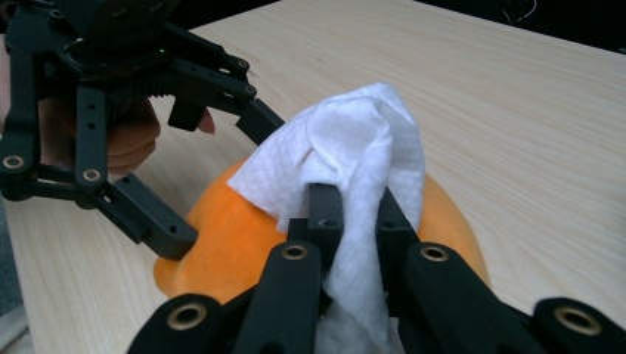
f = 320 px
The image puts the white wipe at <347, 148> at a depth of 0.089 m.
The image puts point <341, 152> at a depth of 0.089 m.
Comparing point <225, 230> with point <468, 28>, the object at greater depth is point <468, 28>.
